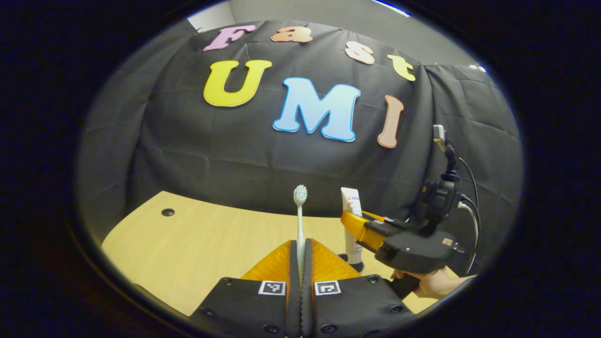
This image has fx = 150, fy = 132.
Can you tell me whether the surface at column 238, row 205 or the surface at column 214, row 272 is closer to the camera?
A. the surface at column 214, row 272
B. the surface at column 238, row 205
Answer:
A.
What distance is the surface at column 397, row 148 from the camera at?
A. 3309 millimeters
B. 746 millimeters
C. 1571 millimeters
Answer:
B.
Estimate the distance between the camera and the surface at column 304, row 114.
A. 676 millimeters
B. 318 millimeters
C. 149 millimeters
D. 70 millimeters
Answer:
A.
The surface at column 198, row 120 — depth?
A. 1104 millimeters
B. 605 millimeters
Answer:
B.
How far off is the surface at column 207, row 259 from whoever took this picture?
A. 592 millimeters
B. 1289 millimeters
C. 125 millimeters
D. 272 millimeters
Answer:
D.
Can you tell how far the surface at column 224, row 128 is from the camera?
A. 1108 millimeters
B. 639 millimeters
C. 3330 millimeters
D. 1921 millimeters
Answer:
B.
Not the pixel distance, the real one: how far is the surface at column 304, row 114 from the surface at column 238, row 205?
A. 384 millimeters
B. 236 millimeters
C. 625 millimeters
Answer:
C.
